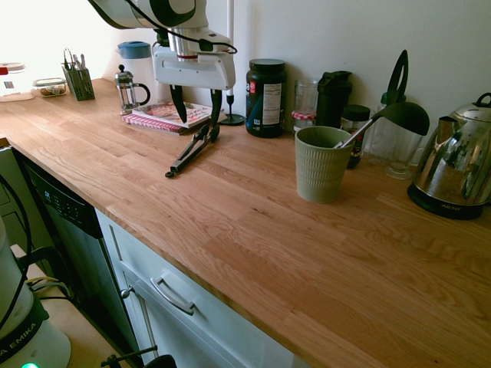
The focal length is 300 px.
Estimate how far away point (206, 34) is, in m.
0.62
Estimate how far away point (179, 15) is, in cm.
53.2
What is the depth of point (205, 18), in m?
0.62
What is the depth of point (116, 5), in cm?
53.1
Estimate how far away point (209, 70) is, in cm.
64.9
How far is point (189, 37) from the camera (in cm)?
60.5
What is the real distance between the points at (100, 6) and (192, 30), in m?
0.17
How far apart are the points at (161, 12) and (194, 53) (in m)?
0.13
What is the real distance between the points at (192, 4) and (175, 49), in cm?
10.5
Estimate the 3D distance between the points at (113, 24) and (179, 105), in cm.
21.6
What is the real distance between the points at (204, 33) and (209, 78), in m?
0.09
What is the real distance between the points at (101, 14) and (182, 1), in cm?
16.0
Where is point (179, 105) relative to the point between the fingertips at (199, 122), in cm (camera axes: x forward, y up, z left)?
-1.6, 3.8, 4.5
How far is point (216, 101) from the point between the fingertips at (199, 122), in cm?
8.4
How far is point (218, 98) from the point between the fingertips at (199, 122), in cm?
8.9
